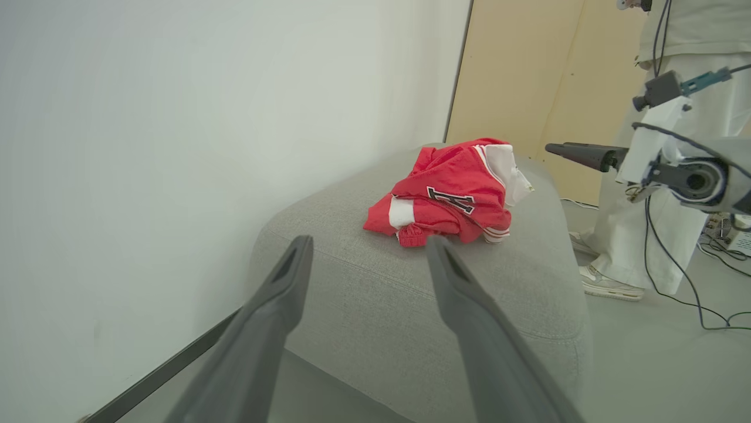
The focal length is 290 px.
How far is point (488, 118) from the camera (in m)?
1.822
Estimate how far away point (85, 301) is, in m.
0.393
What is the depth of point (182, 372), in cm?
56.4
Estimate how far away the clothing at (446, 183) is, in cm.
41.1
